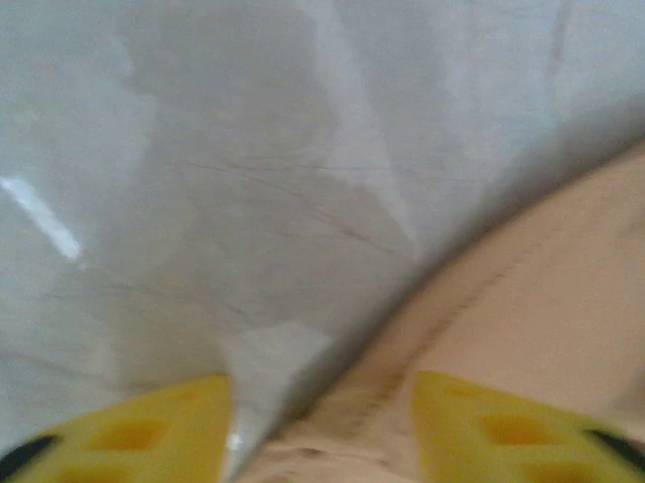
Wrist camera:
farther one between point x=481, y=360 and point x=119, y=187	point x=481, y=360
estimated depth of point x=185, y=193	0.070 m
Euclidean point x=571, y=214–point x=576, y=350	0.041 m
